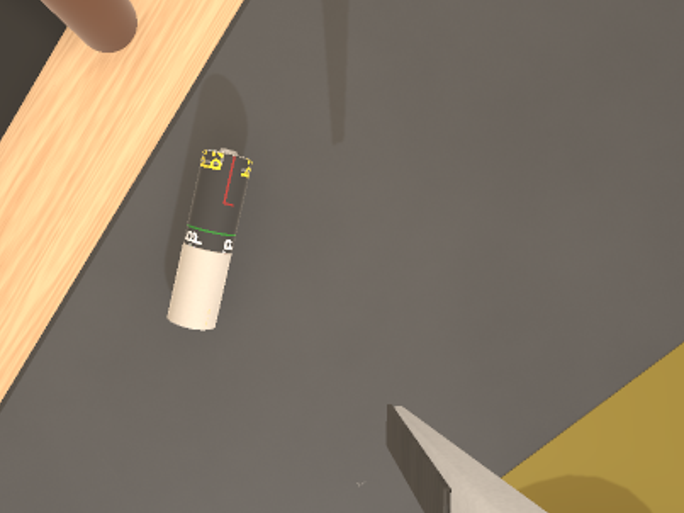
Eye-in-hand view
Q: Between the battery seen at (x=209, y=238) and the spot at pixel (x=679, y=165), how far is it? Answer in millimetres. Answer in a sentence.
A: The straight-line distance between the spot at pixel (x=679, y=165) and the battery seen at (x=209, y=238) is 147 millimetres.
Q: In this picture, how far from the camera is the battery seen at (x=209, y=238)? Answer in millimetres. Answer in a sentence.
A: The depth of the battery seen at (x=209, y=238) is 143 millimetres.
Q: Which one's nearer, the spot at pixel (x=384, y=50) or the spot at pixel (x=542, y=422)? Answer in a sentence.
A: Looking at the spot at pixel (x=384, y=50) and the spot at pixel (x=542, y=422), what sits nearer the lens is the spot at pixel (x=384, y=50).
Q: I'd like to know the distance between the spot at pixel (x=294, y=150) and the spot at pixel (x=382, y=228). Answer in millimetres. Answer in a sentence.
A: The spot at pixel (x=382, y=228) lies at a distance from the spot at pixel (x=294, y=150) of about 36 millimetres.
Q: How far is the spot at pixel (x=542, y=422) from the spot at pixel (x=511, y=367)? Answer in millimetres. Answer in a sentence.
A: The distance from the spot at pixel (x=542, y=422) to the spot at pixel (x=511, y=367) is 21 millimetres.
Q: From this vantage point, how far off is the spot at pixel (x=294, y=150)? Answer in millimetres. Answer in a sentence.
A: Along the camera's viewing axis, the spot at pixel (x=294, y=150) is 159 millimetres out.
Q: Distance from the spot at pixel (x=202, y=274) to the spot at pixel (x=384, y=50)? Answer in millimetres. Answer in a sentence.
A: The segment joining the spot at pixel (x=384, y=50) and the spot at pixel (x=202, y=274) has a length of 85 millimetres.
